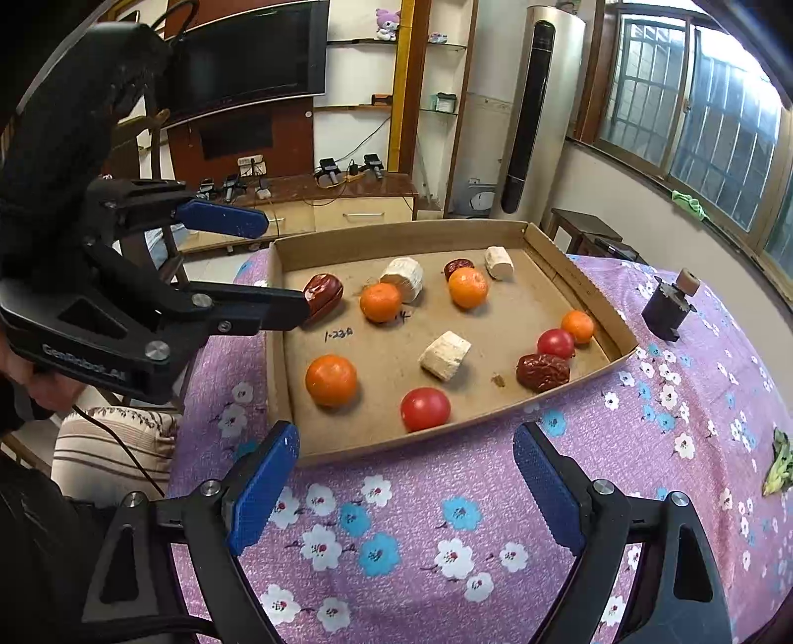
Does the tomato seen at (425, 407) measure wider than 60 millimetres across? No
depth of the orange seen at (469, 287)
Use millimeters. Depth: 251 millimetres.
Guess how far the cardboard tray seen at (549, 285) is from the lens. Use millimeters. About 312 millimetres from the camera.
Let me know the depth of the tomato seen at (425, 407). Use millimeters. Maybe 179 millimetres.
